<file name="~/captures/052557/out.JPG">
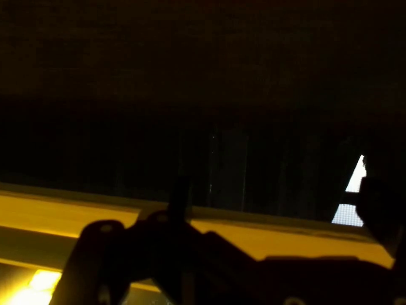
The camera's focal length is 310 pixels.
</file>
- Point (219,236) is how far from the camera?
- around 97 mm
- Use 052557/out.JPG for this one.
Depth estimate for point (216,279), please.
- around 83 mm
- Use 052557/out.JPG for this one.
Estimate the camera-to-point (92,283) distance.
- around 84 mm
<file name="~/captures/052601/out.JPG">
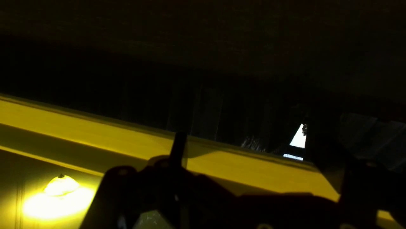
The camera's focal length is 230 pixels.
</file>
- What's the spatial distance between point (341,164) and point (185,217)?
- around 89 mm
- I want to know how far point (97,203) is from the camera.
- around 88 mm
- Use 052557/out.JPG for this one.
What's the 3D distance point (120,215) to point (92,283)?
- around 84 mm
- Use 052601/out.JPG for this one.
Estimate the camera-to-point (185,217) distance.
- around 101 mm
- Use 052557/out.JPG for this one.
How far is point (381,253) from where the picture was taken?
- around 140 mm
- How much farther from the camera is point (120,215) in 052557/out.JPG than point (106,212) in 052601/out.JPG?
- 84 mm
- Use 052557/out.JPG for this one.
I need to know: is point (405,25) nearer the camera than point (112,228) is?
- nope
